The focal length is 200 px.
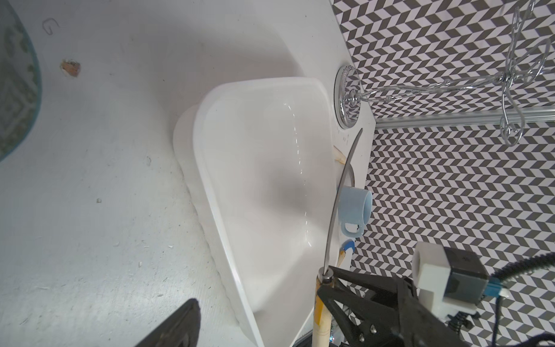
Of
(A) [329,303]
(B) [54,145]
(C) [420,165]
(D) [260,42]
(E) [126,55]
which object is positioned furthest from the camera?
(C) [420,165]

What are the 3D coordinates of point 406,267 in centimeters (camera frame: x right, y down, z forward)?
(46.8, 31.7, 68.7)

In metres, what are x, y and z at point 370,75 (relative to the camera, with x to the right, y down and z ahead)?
(0.294, -0.283, 0.635)

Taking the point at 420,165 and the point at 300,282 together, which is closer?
the point at 300,282

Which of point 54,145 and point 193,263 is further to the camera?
point 193,263

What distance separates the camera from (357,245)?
80.4cm

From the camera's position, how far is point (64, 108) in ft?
0.53

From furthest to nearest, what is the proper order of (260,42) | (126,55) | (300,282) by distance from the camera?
(300,282) > (260,42) > (126,55)

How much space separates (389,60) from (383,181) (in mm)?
419

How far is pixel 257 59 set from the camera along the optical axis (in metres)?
0.31

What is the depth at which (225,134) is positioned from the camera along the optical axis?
273 millimetres

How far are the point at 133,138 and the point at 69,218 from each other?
0.08m

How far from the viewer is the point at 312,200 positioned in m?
0.41

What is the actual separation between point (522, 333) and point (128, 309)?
2.953 ft

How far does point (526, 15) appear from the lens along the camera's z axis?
381 millimetres

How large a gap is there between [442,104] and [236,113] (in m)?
0.75

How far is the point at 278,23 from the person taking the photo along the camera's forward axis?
1.115 feet

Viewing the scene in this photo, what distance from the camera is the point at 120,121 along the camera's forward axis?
18.8 cm

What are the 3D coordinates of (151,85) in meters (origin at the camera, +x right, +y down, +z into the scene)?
(-0.119, -0.077, 0.205)

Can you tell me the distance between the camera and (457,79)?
1.864 feet

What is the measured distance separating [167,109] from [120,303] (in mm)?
182

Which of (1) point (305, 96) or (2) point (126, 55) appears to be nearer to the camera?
(2) point (126, 55)

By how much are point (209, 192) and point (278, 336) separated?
10.09 inches
